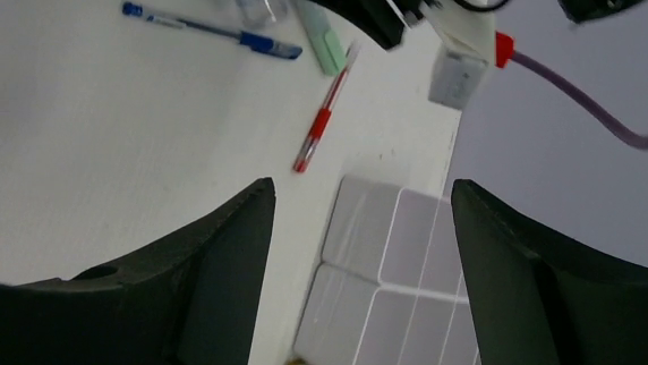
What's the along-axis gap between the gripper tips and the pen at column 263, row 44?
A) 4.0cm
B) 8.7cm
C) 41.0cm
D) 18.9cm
D
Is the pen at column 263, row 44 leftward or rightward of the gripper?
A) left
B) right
A
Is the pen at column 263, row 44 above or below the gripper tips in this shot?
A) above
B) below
A
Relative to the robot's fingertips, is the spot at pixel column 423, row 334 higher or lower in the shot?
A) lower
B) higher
A
